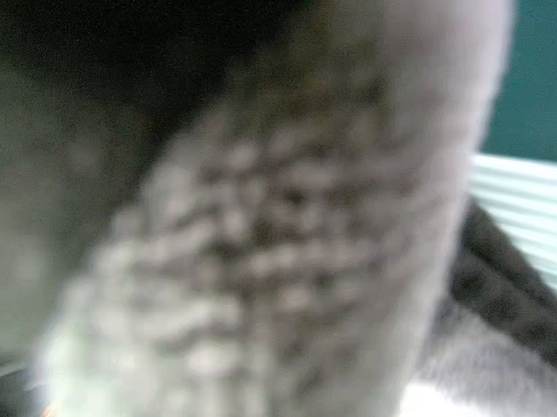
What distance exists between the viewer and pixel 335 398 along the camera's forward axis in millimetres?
53

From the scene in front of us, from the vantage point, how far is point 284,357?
5.1cm

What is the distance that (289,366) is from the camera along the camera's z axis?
5.1 cm

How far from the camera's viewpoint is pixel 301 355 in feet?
0.168

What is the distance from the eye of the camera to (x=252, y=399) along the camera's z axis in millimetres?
49

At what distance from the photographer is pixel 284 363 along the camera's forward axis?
5.1 centimetres

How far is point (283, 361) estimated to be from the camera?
0.051m

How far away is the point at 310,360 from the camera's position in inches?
2.03
